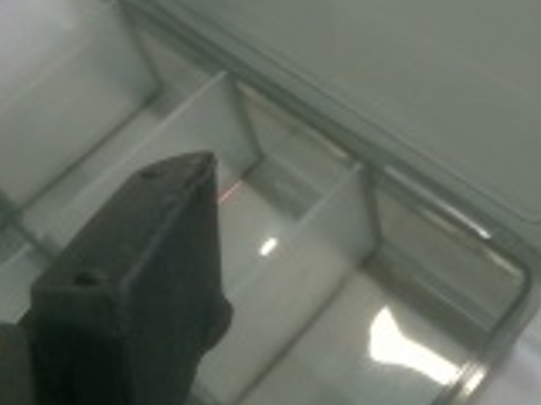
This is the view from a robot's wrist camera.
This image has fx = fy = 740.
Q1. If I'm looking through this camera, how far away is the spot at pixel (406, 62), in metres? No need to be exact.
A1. The camera is 0.24 metres from the spot at pixel (406, 62).

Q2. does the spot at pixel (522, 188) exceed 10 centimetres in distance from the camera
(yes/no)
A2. yes

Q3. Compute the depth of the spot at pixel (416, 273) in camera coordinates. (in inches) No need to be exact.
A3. The camera is 8 inches from the spot at pixel (416, 273).

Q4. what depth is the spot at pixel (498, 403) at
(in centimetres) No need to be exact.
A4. It's roughly 18 centimetres from the lens.

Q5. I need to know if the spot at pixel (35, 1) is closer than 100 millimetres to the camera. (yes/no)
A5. no

